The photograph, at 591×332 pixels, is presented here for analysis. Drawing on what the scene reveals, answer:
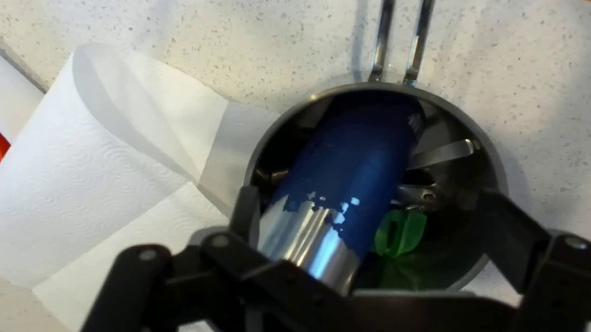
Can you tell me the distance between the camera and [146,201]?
0.361 m

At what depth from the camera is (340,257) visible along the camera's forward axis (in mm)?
242

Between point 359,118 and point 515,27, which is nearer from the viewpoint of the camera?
point 359,118

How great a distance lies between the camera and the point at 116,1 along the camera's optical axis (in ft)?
1.149

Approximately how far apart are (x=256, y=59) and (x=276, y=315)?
0.293 m

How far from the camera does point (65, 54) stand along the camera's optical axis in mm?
377

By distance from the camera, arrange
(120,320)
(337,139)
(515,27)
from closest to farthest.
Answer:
(120,320)
(337,139)
(515,27)

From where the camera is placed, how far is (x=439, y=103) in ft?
0.773

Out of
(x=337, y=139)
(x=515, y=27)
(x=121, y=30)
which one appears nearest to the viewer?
(x=337, y=139)

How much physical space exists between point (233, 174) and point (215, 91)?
0.078 metres

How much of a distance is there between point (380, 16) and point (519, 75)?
117 mm

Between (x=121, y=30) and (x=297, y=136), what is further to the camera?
(x=121, y=30)

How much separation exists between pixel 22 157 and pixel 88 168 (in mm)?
65

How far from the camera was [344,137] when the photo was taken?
0.269 m

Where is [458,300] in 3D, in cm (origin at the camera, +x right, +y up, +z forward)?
(3.9, -3.2, 9.7)

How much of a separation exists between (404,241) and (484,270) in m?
0.116

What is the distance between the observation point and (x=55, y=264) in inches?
16.81

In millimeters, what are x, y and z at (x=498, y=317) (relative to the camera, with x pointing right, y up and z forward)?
(45, -34, 90)

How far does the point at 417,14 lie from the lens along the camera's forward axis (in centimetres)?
30.8

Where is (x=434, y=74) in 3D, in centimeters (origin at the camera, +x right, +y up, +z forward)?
(11.1, 7.3, 32.1)

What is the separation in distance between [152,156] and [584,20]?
1.133ft

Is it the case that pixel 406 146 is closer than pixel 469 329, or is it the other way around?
pixel 469 329

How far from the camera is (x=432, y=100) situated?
236 millimetres
